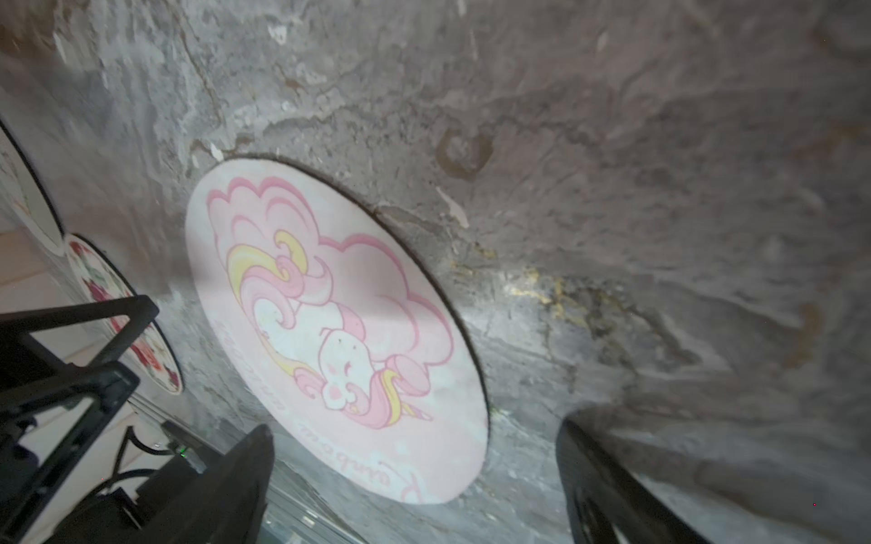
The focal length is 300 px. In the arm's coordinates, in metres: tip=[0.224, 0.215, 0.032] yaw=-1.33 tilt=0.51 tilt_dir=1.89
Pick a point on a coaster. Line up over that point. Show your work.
Coaster: at (337, 331)
Going straight down, the gripper lands at: (452, 388)
Offset right in the picture: about -0.055 m
Offset up in the picture: about 0.002 m
Picture right, in the arm's axes = (cos(yaw), sin(yaw)) = (cos(-1.33), sin(-1.33)) = (0.238, -0.971)
Picture up, in the arm's axes = (-sin(yaw), cos(yaw)) = (0.971, 0.238)
Move = offset right * picture right + offset up * picture up = -0.055 * (0.238, -0.971) + 0.002 * (0.971, 0.238) = (-0.011, 0.054) m
New position = tip + move = (0.224, 0.215) + (-0.011, 0.054) = (0.213, 0.269) m
Distance to move = sqrt((-0.011)^2 + 0.054^2) = 0.055 m
Lined up before moving (within 0.02 m)? 0.055 >= 0.02, so no
